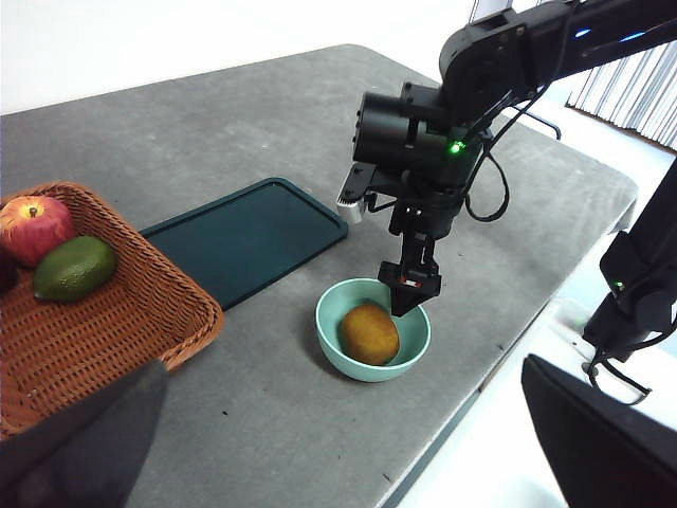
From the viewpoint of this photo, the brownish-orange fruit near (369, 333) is 49 centimetres away.
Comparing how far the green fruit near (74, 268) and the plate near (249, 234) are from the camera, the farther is the plate.
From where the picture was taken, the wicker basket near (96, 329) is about 48 centimetres away.
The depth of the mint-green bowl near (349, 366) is 46 centimetres.
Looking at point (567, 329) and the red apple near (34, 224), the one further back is point (567, 329).
